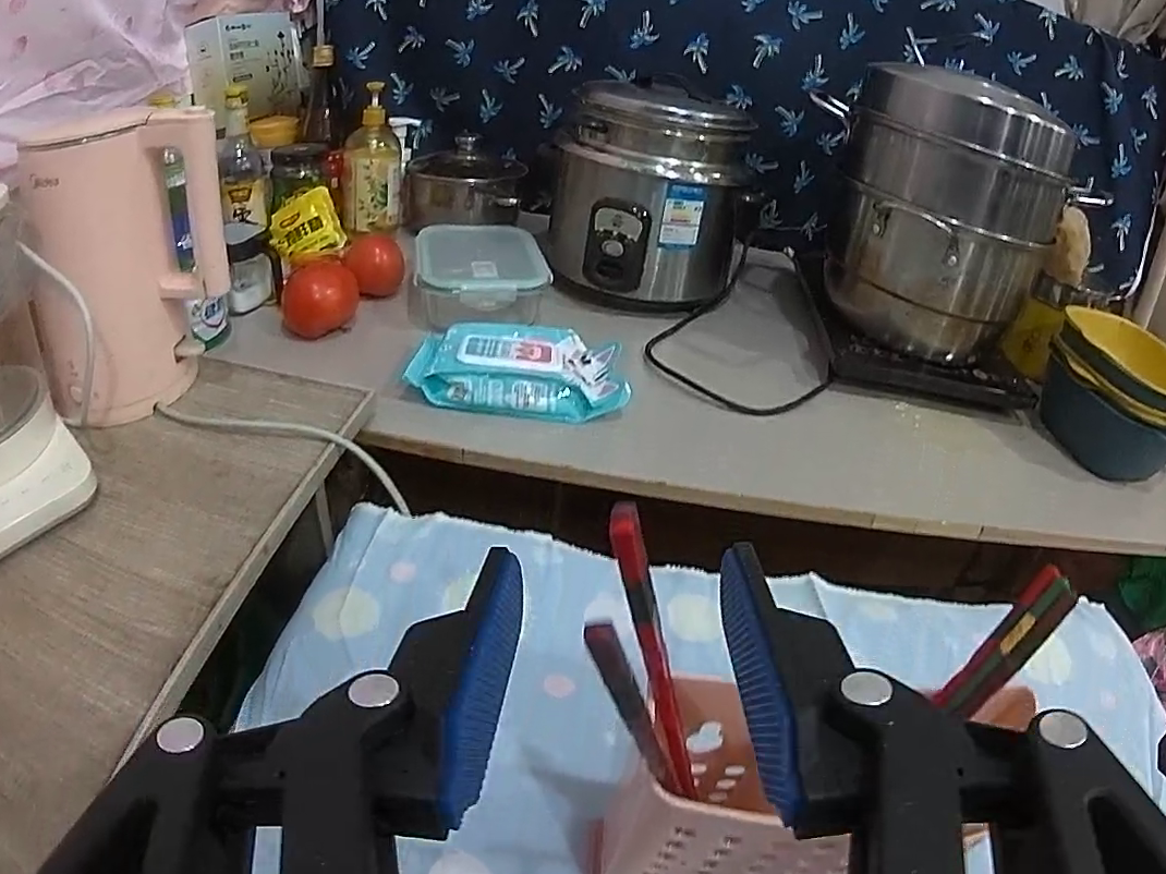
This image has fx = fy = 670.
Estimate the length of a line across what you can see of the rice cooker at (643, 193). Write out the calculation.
Actual size ≈ 24.5 cm
Opposite edges: (555, 185), (755, 204)
Size in pixels = sqrt((755 - 555)^2 + (204 - 185)^2) = 201 px
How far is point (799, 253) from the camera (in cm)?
107.1
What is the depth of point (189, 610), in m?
0.322
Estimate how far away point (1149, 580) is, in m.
0.729
